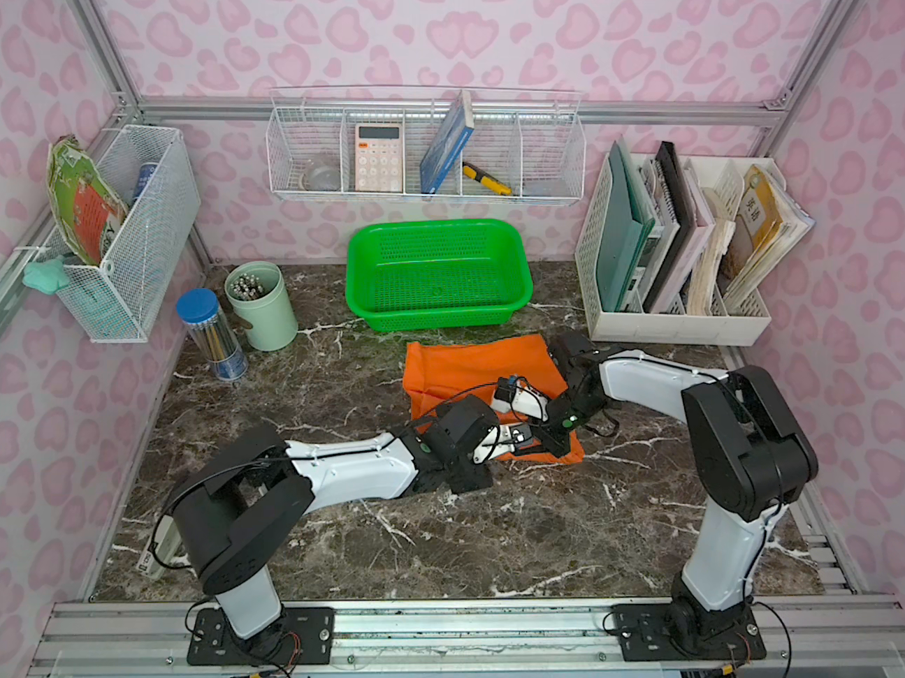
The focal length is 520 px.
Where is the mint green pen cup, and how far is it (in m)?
(258, 287), 0.956 m
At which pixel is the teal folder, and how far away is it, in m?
(627, 233), 0.882 m
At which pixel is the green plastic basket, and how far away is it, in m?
(411, 274), 1.208 m
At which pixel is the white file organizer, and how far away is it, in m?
(642, 246), 0.883 m
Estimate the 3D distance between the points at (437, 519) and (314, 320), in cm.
49.3
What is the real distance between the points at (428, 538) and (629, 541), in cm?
32.0
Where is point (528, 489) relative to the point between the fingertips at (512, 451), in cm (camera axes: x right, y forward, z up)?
2.4, -1.7, -5.9
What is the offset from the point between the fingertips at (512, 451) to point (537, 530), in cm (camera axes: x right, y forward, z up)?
3.0, -6.0, -11.1
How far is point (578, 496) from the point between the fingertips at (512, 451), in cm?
13.0
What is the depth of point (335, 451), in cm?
54.5
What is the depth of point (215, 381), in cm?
102.8
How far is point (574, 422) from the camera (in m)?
0.822
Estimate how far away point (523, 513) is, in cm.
86.2
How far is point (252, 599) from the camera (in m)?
0.580
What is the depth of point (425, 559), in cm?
81.9
